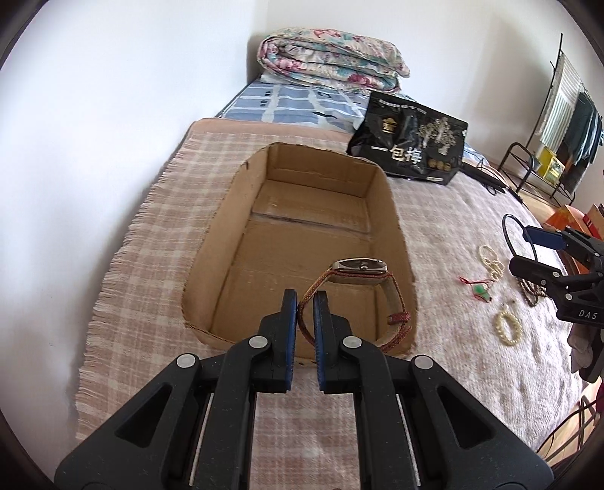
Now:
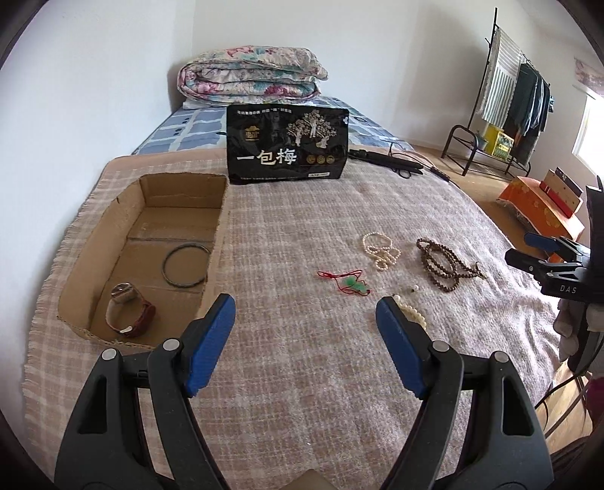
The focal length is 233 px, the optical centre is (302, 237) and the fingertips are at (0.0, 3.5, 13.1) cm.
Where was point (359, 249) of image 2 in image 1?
[478, 259]
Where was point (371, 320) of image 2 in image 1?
[493, 324]
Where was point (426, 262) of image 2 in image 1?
[520, 279]
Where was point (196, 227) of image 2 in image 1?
[338, 213]
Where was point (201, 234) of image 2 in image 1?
[348, 222]
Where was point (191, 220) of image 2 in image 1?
[328, 203]
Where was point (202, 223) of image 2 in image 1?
[344, 210]
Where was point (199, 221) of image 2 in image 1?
[338, 206]
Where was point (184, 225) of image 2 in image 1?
[322, 209]
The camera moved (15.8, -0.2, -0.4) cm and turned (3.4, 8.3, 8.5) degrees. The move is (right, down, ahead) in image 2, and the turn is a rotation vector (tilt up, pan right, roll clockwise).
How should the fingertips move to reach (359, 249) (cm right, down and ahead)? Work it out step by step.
Match in image 1: (478, 259)
Lens distortion: too large to triangulate
Depth ~ 33.6 cm
Right of the camera = (x - centre x) * depth / focal length = (359 - 302) * 33.6 / 233 = 8.2 cm
Down from the camera = (y - centre y) * depth / focal length = (249 - 237) * 33.6 / 233 = 1.7 cm
From the fingertips = (right, down, depth) - fingertips = (8.2, 1.7, 33.6) - (0.0, 3.5, 13.1) = (8.2, -1.8, 20.5) cm
Between the fingers? no
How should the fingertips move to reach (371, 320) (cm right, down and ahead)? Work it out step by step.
Match in image 1: (493, 324)
Lens distortion: too large to triangulate
Depth ~ 25.2 cm
Right of the camera ~ 8.1 cm
Down from the camera ~ 9.7 cm
From the fingertips = (right, down, depth) - fingertips = (8.1, 9.7, 25.2) - (0.0, 3.5, 13.1) = (8.1, 6.2, 12.1) cm
Between the fingers? no
